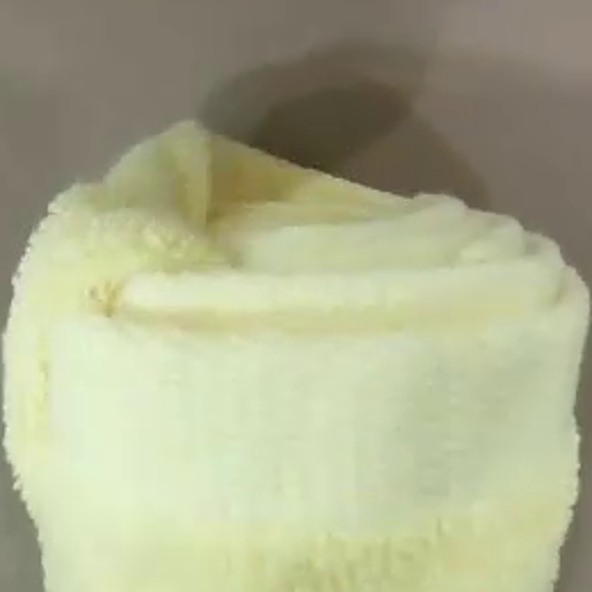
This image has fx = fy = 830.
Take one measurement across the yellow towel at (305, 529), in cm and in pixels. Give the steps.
Real size: about 6.1 cm
Edge pixels: (36, 524), (566, 535)
Apparent size = sqrt((566 - 36)^2 + (535 - 524)^2) = 530 px
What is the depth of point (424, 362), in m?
0.080
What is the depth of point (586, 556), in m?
0.149
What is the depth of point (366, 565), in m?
0.083
